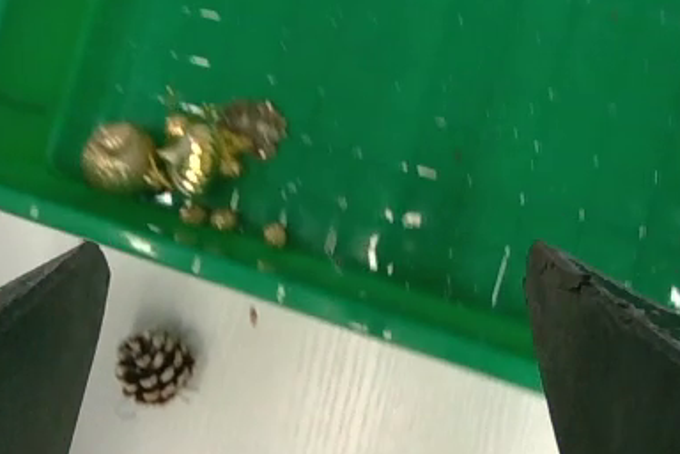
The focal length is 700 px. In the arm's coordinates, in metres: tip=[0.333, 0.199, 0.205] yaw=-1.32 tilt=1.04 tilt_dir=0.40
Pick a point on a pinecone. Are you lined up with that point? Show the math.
Pinecone: pixel (154, 362)
Going straight down, the gripper lands at: (421, 264)
Gap right in the picture: about -0.123 m
Gap up in the picture: about -0.047 m
Picture right, in the arm's axes = (cos(yaw), sin(yaw)) = (cos(-1.32), sin(-1.32)) = (0.248, -0.969)
Picture up, in the arm's axes = (-sin(yaw), cos(yaw)) = (0.969, 0.248)
Move = gap right * picture right + gap up * picture up = -0.123 * (0.248, -0.969) + (-0.047) * (0.969, 0.248) = (-0.076, 0.108) m
Goal = tip + move = (0.333, 0.199) + (-0.076, 0.108) = (0.257, 0.307) m
Distance to move = sqrt((-0.076)^2 + 0.108^2) = 0.132 m
Lined up (within 0.02 m)? 0.132 >= 0.02, so no
